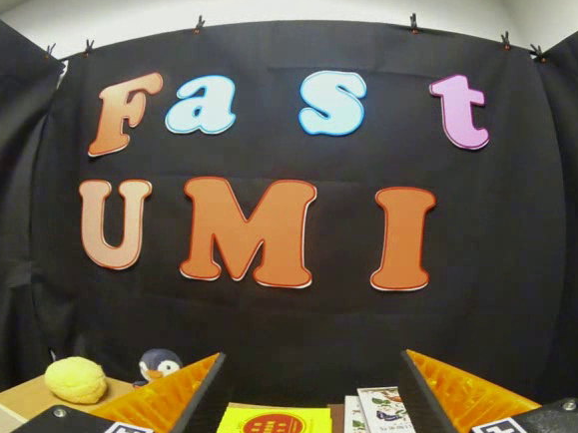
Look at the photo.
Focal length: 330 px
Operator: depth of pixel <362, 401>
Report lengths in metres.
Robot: That's 0.606 m.
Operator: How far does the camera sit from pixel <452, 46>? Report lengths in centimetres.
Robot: Looks like 86.0 cm.
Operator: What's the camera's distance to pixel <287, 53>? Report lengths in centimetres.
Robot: Roughly 93.9 cm from the viewpoint.
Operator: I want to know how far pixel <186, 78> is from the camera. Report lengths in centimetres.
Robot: Around 99.1 cm.
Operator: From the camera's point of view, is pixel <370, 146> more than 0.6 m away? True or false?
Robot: True.
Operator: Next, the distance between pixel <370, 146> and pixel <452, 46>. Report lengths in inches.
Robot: I get 21.4 in.
